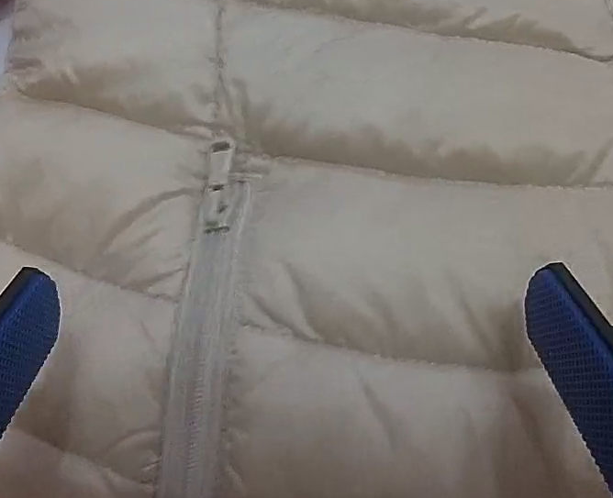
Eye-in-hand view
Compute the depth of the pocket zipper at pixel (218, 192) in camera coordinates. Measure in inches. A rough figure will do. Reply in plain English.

Estimated at 6 in.

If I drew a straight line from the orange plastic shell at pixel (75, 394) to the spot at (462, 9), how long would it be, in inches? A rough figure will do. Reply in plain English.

I don't see any orange plastic shell in this image.

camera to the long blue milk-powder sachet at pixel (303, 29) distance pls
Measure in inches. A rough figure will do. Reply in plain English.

I can't spot any long blue milk-powder sachet.

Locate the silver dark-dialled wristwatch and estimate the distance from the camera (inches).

This photo doesn't show any silver dark-dialled wristwatch.

